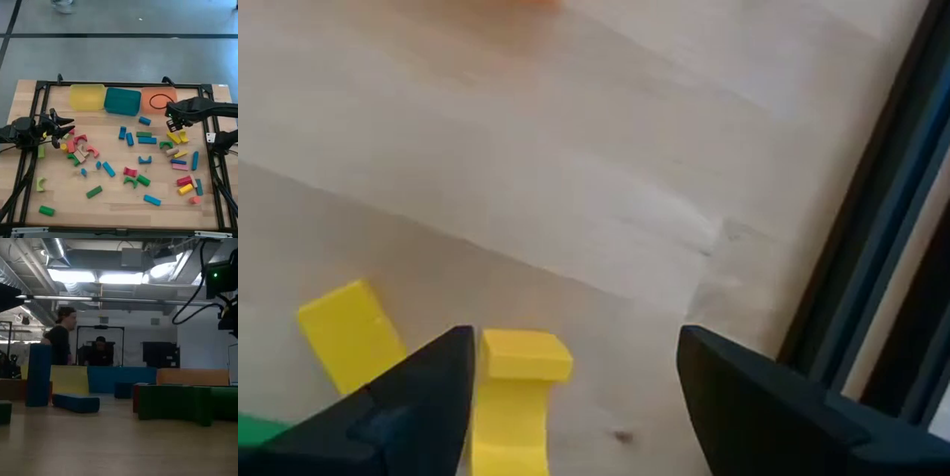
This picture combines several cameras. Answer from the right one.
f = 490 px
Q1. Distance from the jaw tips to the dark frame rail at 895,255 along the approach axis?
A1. About 9.9 cm.

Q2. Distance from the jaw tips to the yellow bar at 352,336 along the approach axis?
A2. About 5.1 cm.

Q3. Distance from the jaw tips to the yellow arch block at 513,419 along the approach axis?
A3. About 5.5 cm.

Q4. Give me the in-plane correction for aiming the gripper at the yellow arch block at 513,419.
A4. Left by 1.9 cm and down by 6.2 cm.

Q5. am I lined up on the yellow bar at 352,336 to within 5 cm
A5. No.

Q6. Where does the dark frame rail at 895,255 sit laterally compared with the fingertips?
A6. Right by 14.4 cm.

